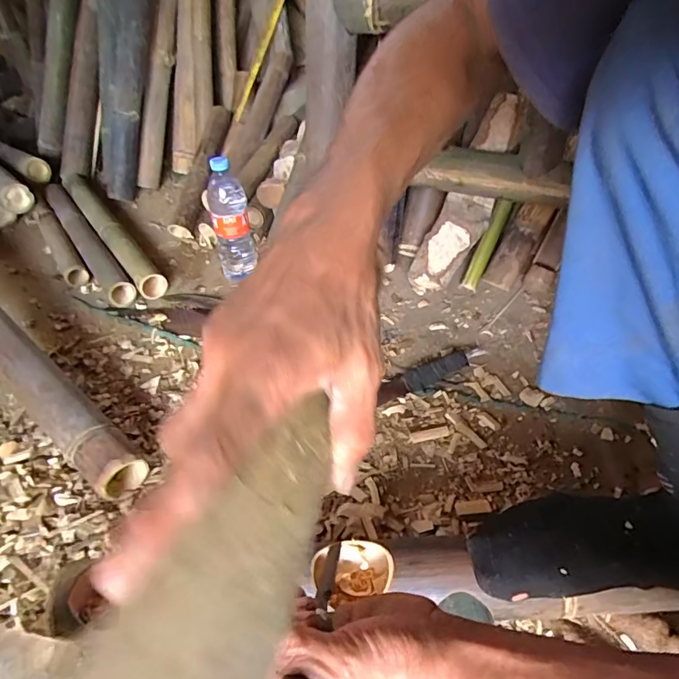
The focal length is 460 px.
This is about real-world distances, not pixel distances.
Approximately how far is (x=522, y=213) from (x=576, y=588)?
0.577 metres

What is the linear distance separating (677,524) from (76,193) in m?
1.323

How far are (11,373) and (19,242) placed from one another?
2.036 ft

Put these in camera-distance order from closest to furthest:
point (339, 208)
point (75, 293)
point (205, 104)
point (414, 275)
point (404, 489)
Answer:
point (339, 208) < point (404, 489) < point (414, 275) < point (75, 293) < point (205, 104)

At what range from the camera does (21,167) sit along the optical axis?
1.199 metres

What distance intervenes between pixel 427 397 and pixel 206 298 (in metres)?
0.480

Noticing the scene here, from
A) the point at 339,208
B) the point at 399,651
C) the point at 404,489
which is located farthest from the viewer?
the point at 404,489

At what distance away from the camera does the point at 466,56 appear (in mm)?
308

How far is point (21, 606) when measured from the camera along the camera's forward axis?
511 millimetres

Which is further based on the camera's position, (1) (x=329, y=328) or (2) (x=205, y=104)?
(2) (x=205, y=104)

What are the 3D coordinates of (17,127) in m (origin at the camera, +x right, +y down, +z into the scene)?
(-1.053, -0.692, 1.509)

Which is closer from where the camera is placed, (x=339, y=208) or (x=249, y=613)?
(x=249, y=613)

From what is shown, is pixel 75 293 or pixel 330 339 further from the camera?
pixel 75 293

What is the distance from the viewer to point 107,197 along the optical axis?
1158 mm

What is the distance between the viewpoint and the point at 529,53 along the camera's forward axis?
27.8cm

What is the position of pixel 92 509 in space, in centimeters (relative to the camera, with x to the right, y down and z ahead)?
(-31.0, 21.3, 57.9)

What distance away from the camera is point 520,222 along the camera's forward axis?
2.555ft

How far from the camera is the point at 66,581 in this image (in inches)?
17.52

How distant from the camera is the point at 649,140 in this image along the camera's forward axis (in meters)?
0.226

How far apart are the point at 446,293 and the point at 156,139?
89.0cm

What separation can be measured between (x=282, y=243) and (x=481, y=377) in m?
0.521

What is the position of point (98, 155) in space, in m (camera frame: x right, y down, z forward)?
(-0.689, -0.525, 1.321)

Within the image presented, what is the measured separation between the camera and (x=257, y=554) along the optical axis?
0.173 meters
